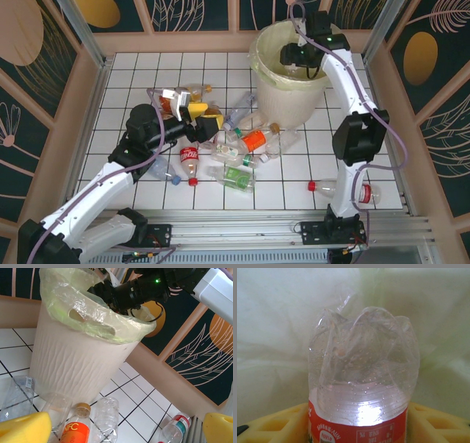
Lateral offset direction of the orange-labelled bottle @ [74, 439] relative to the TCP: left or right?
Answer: Left
